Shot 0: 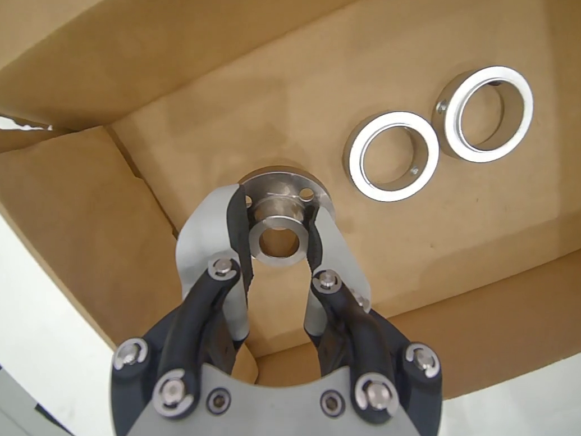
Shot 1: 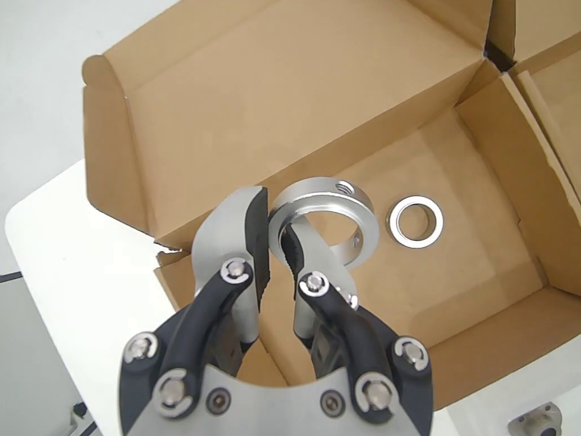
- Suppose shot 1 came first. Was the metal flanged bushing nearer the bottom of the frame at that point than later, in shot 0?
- yes
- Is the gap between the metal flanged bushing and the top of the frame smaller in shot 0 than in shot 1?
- yes
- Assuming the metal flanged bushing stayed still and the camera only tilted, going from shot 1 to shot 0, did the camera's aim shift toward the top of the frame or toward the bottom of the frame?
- toward the bottom of the frame
